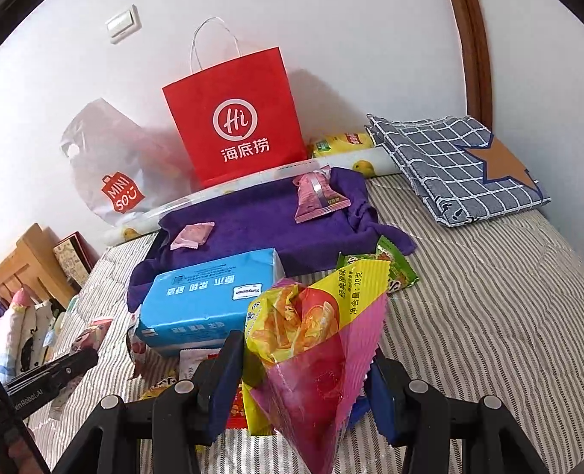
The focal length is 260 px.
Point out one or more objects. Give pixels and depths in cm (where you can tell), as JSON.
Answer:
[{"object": "green snack packet", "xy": [394, 267]}, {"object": "folded grey checked cloth", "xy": [450, 165], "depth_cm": 38.7}]

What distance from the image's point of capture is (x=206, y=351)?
230 millimetres

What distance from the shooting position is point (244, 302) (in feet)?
0.715

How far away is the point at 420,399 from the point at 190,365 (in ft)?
0.711

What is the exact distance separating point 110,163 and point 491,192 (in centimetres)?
67.9

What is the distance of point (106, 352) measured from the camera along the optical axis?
276mm

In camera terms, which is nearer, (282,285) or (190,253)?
(282,285)

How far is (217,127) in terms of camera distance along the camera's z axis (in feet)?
1.502

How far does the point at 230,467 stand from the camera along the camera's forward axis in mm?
148

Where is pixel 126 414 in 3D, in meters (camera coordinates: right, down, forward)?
(-0.054, 0.054, 0.057)

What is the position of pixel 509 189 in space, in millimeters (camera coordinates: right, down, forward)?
(349, -91, 315)

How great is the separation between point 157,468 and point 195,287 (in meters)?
0.219

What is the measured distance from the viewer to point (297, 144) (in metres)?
0.481

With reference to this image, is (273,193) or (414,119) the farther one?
(414,119)

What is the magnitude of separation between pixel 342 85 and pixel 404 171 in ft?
0.904

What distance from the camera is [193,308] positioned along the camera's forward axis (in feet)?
0.737

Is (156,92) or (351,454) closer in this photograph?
(351,454)

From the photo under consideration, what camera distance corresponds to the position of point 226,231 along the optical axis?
1.384ft
